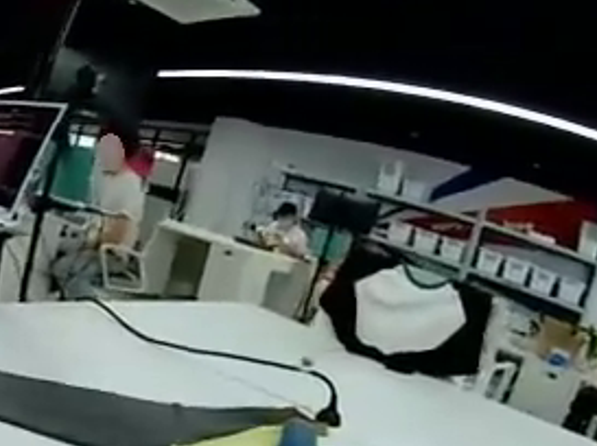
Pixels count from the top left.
(1) depth check: pixel x=506, y=377 beyond pixel x=173, y=381?
Solution: Yes
(2) I'd like to know which is nearer the camera: pixel x=60, y=44 or pixel x=504, y=103.
Solution: Pixel x=60, y=44
(3) What's the z-distance of pixel x=385, y=366 from the camera?
Solution: 40.8 in
(4) What is the depth value of pixel x=5, y=171?
Solution: 30.8 in
